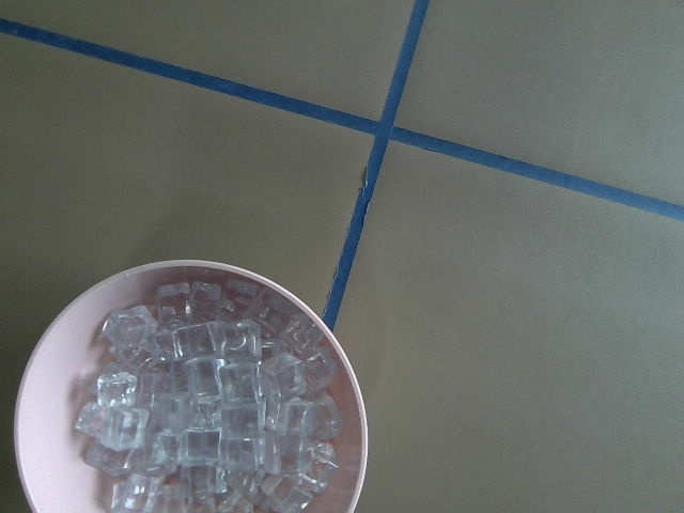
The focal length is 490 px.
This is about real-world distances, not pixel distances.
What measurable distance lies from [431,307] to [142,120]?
25.8cm

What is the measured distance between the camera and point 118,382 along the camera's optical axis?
31.5 centimetres

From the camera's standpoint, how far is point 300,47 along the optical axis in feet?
1.196

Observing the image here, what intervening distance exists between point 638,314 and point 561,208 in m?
0.096

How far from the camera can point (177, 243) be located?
374 mm

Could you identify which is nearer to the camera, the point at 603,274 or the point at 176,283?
the point at 176,283

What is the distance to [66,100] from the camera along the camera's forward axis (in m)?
0.373

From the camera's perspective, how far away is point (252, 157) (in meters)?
0.369

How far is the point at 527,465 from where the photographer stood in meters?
0.368

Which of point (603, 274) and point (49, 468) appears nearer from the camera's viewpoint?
point (49, 468)

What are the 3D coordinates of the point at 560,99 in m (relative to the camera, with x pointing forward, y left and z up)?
(0.358, -0.158, 0.112)

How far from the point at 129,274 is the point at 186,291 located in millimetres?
54

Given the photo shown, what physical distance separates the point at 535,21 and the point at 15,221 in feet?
1.368

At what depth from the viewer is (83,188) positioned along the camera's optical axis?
1.231 ft

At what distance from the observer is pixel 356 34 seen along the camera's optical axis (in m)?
0.363

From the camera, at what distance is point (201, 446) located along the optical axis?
1.030ft

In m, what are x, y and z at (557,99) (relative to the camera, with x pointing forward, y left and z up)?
(0.358, -0.155, 0.112)

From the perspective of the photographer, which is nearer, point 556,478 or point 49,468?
point 49,468

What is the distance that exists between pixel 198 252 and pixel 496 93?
250mm

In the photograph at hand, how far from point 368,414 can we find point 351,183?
173 mm

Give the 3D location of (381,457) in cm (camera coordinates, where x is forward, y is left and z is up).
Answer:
(37.3, -2.8, -15.3)
